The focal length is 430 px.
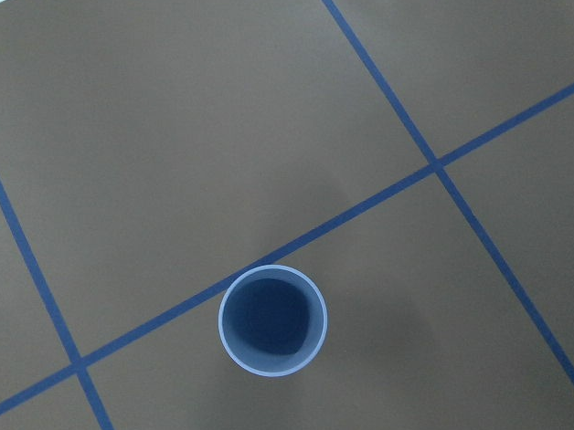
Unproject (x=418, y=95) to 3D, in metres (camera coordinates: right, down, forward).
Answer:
(0.141, -0.129, 0.458)

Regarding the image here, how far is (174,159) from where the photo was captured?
43.8cm

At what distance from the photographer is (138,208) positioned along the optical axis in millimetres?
427

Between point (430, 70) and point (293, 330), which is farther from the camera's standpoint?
point (430, 70)

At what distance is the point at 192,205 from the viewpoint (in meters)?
0.43

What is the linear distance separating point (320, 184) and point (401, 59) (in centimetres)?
16.9

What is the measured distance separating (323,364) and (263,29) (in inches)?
14.10

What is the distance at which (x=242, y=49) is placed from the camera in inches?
18.28

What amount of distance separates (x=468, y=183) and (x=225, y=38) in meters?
0.30

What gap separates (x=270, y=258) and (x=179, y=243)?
91mm

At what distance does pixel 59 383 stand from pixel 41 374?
19mm

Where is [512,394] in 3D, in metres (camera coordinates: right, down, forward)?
(0.213, 0.170, 0.399)

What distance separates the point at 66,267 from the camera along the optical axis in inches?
16.31

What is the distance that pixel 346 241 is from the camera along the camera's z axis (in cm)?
42.5

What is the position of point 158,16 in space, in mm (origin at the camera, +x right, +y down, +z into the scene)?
(-142, -219, 470)

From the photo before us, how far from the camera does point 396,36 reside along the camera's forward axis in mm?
471

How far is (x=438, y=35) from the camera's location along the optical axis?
47.2cm

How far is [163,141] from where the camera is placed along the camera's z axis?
1.449 feet

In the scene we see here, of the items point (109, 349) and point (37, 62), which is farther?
point (37, 62)

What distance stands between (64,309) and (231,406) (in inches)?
7.25
